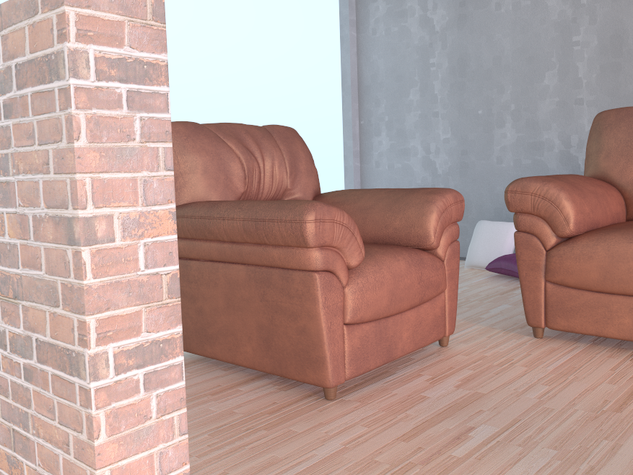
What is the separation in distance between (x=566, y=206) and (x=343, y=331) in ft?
3.47

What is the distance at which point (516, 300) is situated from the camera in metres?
3.31

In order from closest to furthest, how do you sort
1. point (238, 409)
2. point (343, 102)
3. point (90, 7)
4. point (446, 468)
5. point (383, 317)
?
1. point (90, 7)
2. point (446, 468)
3. point (238, 409)
4. point (383, 317)
5. point (343, 102)

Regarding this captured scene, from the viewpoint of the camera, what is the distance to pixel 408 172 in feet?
16.3

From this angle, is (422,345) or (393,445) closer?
(393,445)

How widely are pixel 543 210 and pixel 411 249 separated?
23.0 inches

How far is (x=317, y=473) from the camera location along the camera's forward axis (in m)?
1.53

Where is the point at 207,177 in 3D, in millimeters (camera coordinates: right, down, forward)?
(-405, -224, 2377)

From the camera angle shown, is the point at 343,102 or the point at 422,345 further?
the point at 343,102

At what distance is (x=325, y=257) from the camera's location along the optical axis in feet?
6.23

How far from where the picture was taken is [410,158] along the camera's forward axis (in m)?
4.94

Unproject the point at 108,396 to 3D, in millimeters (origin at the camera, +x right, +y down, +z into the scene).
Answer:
(-372, 285, 1155)

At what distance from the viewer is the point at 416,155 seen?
16.1 ft

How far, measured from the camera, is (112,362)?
1.16 meters

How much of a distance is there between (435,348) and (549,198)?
0.73 meters

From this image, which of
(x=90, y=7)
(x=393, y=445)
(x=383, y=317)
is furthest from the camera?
(x=383, y=317)

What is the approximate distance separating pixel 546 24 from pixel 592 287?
7.83 feet

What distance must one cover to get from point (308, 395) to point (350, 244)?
0.51 meters

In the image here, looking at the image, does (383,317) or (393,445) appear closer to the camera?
(393,445)

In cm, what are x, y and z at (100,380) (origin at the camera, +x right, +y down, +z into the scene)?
(-38, 25, 114)

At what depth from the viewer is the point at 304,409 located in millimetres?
1938

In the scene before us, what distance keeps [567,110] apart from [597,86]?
8.8 inches

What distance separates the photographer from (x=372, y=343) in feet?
6.92
